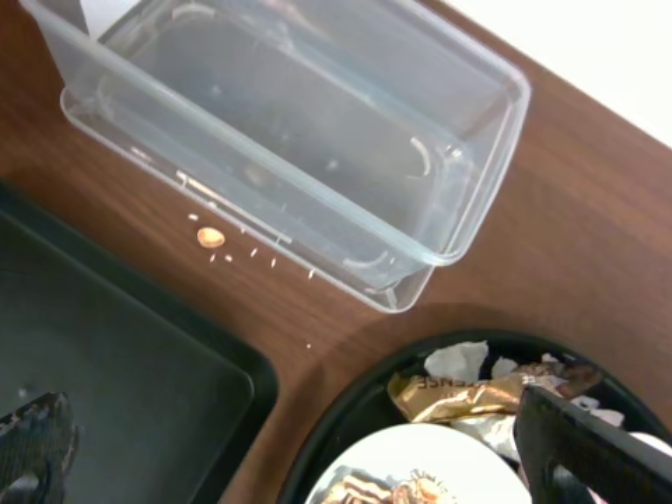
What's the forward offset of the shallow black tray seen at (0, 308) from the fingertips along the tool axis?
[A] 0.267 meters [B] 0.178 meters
[B]
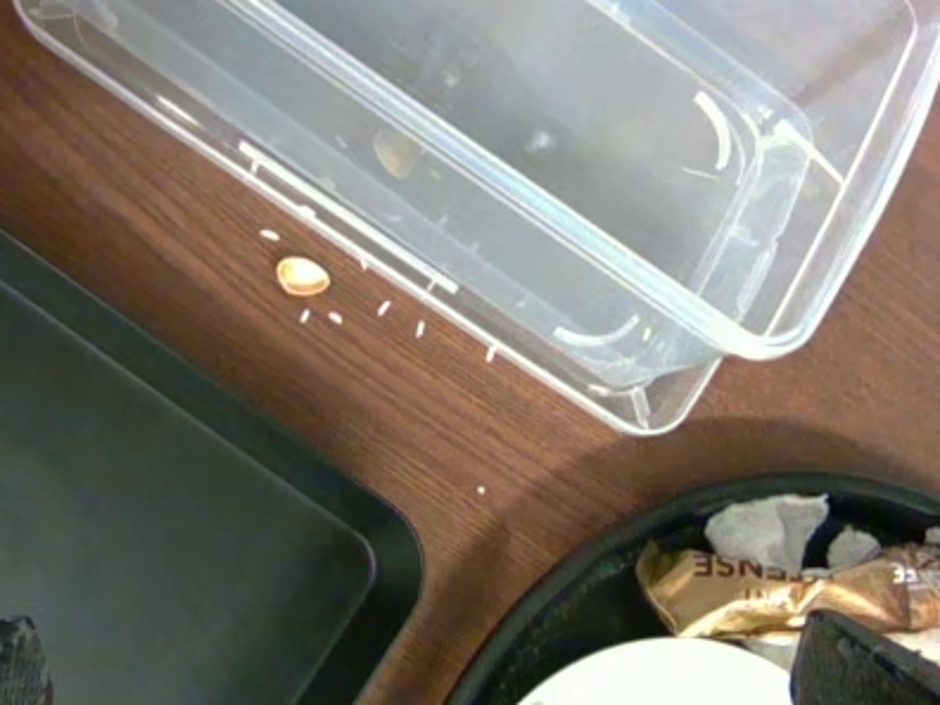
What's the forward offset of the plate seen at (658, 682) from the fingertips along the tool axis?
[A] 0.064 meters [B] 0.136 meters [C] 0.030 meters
[B]
